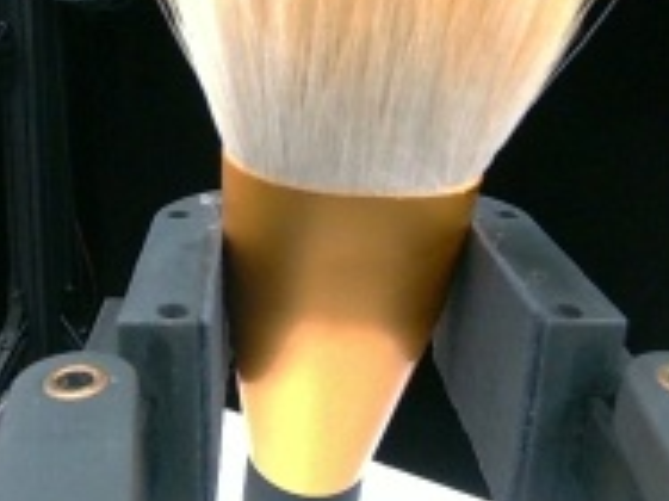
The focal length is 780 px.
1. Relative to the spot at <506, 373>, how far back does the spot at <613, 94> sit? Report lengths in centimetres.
89 cm.
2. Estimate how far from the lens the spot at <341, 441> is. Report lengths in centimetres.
11 cm.
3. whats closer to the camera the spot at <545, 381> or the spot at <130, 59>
The spot at <545, 381>.
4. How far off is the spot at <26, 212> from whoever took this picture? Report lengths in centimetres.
132 cm.
